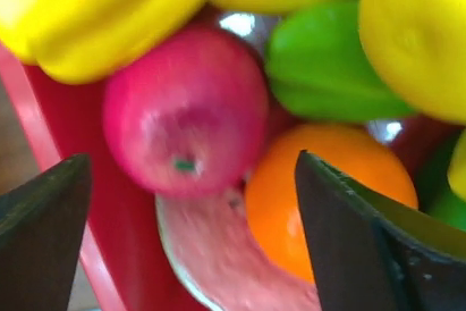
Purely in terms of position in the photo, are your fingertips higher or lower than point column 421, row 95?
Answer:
Lower.
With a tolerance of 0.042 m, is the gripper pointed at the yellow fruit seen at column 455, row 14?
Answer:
No.
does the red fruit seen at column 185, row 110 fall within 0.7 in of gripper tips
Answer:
No.
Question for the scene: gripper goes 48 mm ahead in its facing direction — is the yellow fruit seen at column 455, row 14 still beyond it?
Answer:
No.
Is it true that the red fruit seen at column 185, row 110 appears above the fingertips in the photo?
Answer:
Yes.
